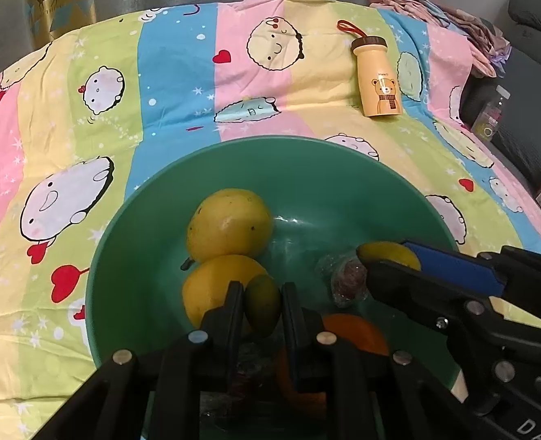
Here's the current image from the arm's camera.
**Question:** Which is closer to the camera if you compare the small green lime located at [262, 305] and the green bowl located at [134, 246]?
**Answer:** The small green lime.

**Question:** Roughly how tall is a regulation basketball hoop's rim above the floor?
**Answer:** A regulation basketball rim is about 3.05 metres, or 10 feet, above the floor.

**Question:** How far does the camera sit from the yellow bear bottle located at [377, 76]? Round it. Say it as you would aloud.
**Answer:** Thirteen inches.

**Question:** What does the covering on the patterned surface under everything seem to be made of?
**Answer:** It seems to be made of soft, printed fabric.

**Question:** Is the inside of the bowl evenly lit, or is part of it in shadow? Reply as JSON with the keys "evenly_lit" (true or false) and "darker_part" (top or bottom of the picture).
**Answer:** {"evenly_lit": false, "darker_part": "bottom"}

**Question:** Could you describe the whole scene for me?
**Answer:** A black gripper reaches over a large green bowl holding several rounded, fruit-like items, with a small olive-green one between its fingertips. The bowl sits on a pastel striped cloth printed with white cartoon characters and red hearts. Behind it are a bottle with a brown cap, a clear bottle and a heap of fabric.

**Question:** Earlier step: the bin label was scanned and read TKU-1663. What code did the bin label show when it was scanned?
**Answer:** TKU-1663

